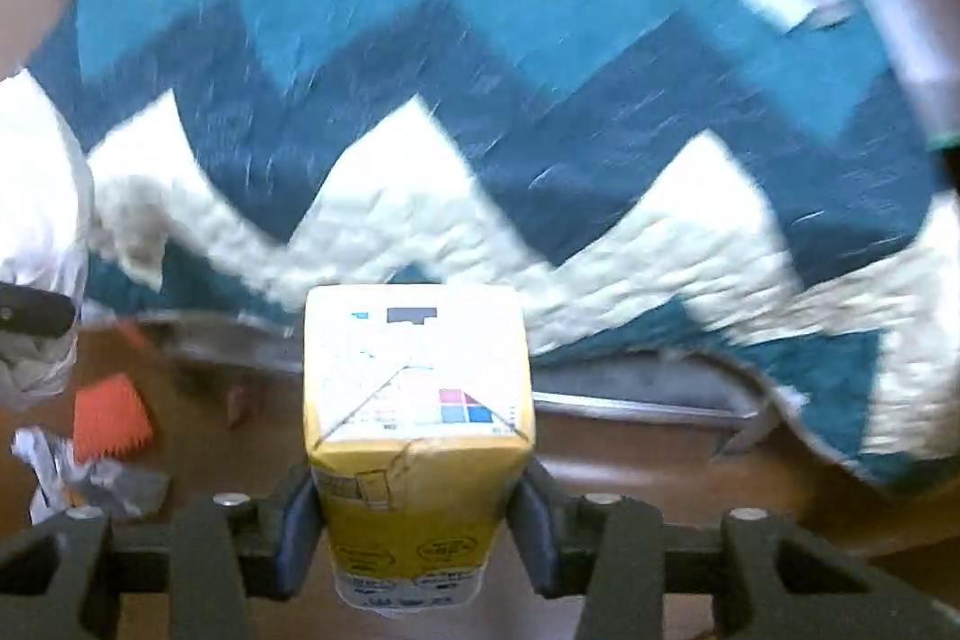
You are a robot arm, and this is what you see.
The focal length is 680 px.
If I push the crumpled grey-white wrapper from its left side, will it move toward the centre or away from the centre of the photo?
(A) away from the centre (B) toward the centre
Answer:
(B)
If you swept your gaze across the photo from one side edge to the other, which edge, right or left, should you start from to reach the crumpled grey-white wrapper as early as possible?
(A) left (B) right
Answer:
(A)
